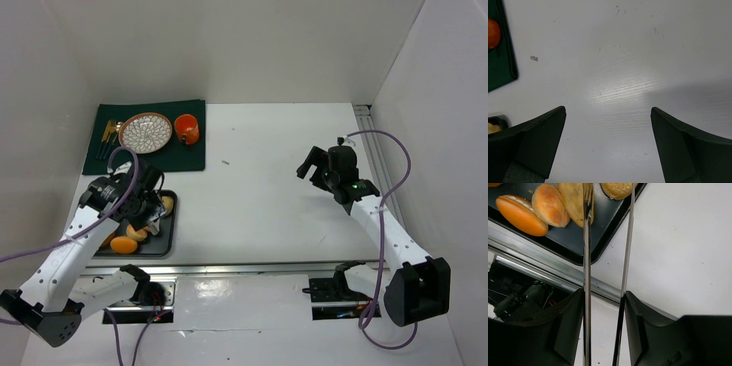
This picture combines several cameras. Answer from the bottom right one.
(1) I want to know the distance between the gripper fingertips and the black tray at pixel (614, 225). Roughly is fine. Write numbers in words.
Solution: Eighteen centimetres
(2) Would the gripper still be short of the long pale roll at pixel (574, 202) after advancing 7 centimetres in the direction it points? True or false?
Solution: True
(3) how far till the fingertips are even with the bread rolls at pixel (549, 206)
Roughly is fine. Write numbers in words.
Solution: Fourteen centimetres
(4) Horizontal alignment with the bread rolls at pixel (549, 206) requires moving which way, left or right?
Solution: Left
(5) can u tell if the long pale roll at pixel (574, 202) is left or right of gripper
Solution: Left
